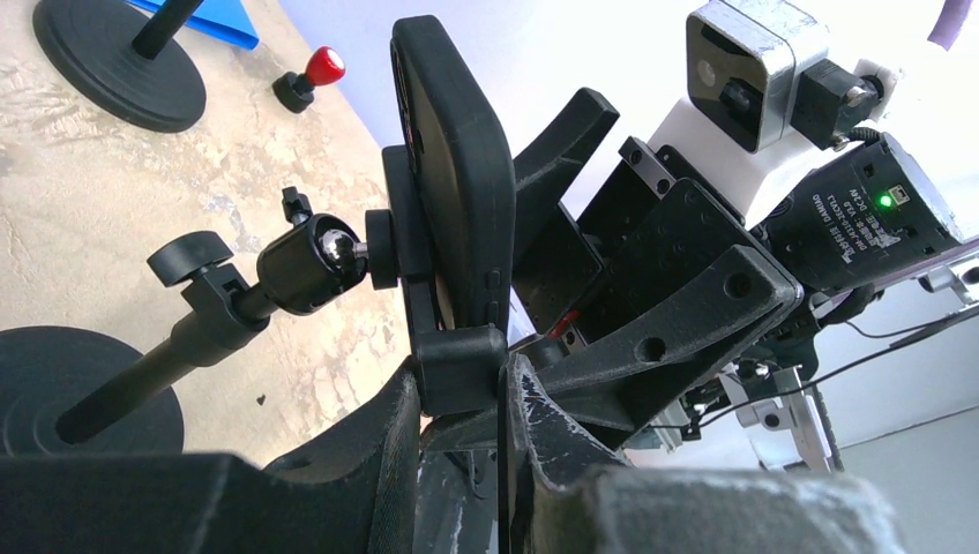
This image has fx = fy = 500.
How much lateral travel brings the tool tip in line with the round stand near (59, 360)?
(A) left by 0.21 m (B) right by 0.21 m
A
